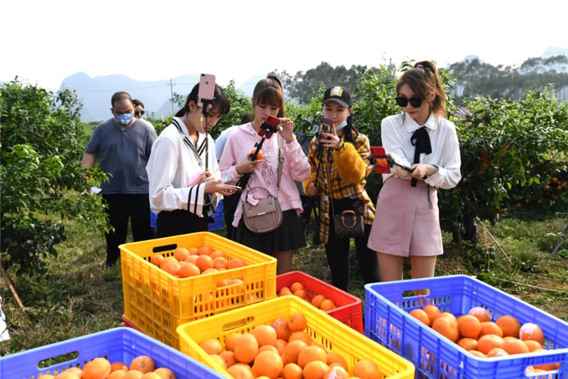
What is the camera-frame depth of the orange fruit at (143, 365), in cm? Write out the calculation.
Edge pixels: (129, 366), (155, 366)
Actual size parallel to the image plane ≈ 7.6 cm
Size in the image = 155 - 129 = 26 px
Focal length ≈ 480 px
Distance from the camera = focal length * actual size / size in the image = 480 * 7.6 / 26 = 140.3 cm
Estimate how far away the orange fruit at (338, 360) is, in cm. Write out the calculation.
Edge pixels: (327, 359), (348, 364)
Actual size parallel to the image plane ≈ 6.6 cm
Size in the image = sqrt((348 - 327)^2 + (364 - 359)^2) = 22 px
Distance from the camera = focal length * actual size / size in the image = 480 * 6.6 / 22 = 144.0 cm
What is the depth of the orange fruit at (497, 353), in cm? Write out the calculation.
Edge pixels: (486, 354), (507, 352)
Actual size parallel to the image plane ≈ 6.6 cm
Size in the image = sqrt((507 - 486)^2 + (354 - 352)^2) = 21 px
Distance from the camera = focal length * actual size / size in the image = 480 * 6.6 / 21 = 150.9 cm
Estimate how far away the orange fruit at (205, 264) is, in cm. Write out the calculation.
Edge pixels: (196, 265), (212, 258)
Actual size parallel to the image plane ≈ 7.5 cm
Size in the image = sqrt((212 - 196)^2 + (265 - 258)^2) = 17 px
Distance from the camera = focal length * actual size / size in the image = 480 * 7.5 / 17 = 211.8 cm
